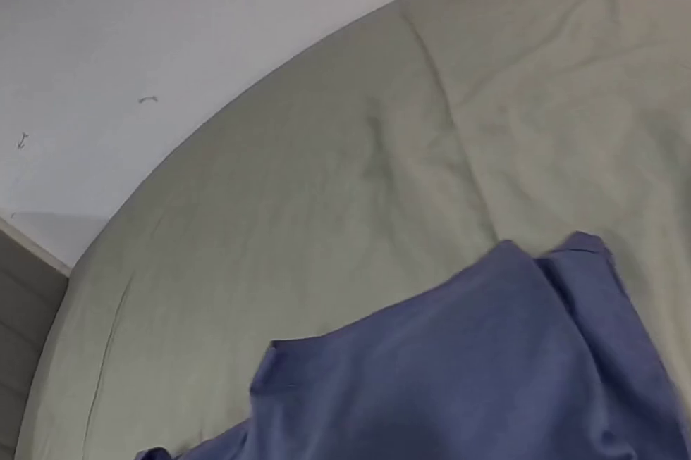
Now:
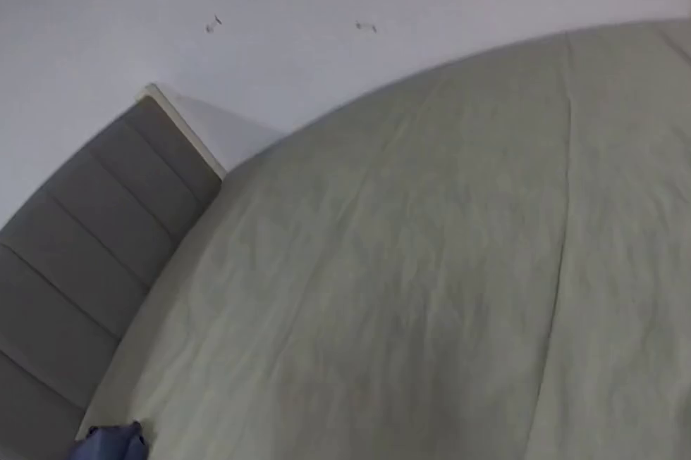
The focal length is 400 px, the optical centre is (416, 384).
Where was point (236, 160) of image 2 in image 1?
[76, 256]
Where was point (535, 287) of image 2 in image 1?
[226, 288]
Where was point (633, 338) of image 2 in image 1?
[283, 298]
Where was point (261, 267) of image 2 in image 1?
[86, 348]
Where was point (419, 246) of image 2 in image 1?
[167, 288]
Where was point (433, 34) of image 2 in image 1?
[204, 84]
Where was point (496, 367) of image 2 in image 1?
[199, 365]
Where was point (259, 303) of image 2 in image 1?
[85, 379]
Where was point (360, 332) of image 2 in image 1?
[133, 374]
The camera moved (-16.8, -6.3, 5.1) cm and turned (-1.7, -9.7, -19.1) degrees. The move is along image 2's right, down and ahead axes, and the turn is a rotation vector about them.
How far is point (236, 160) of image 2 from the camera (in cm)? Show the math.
Same point in image 1: (76, 256)
Lens distortion: too large to triangulate
Estimated depth: about 100.8 cm
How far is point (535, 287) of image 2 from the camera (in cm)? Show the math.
Same point in image 1: (226, 288)
Lens distortion: too large to triangulate
Estimated depth: about 29.6 cm
